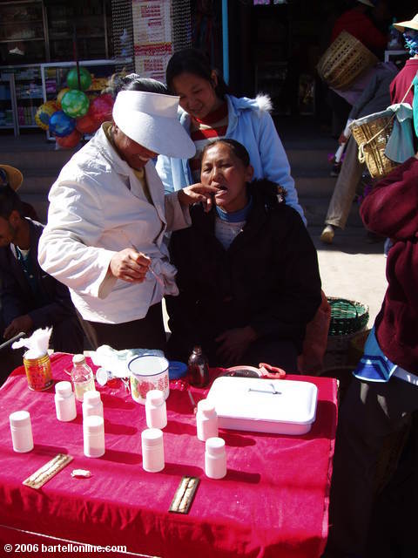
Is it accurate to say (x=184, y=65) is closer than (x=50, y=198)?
No

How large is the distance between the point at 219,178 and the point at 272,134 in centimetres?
51

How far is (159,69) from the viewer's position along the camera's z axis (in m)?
5.55

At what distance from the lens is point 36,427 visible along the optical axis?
172 centimetres

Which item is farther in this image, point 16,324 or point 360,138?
point 360,138

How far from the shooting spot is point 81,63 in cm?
763

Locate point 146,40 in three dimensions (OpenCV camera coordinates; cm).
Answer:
(-63, -239, 552)

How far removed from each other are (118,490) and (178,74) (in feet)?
5.98

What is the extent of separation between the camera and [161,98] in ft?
6.59

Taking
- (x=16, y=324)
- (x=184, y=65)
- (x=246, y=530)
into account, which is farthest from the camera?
(x=16, y=324)

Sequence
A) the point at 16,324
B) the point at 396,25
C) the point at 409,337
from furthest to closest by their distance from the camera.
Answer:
the point at 396,25, the point at 16,324, the point at 409,337

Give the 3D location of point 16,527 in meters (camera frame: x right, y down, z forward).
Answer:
(-0.52, 0.67, 1.49)

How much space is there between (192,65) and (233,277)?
38.3 inches

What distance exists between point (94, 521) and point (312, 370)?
63.5 inches

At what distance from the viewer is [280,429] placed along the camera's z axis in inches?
64.5

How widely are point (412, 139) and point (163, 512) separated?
309 centimetres

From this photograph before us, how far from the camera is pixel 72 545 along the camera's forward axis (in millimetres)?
1441

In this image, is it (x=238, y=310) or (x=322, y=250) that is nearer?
(x=238, y=310)

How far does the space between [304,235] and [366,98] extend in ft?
9.50

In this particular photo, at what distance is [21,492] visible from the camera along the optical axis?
1445 millimetres

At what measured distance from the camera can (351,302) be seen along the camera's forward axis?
3.53 m

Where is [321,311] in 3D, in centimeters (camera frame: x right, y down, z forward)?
(56, 16, 274)

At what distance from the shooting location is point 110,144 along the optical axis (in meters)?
2.14
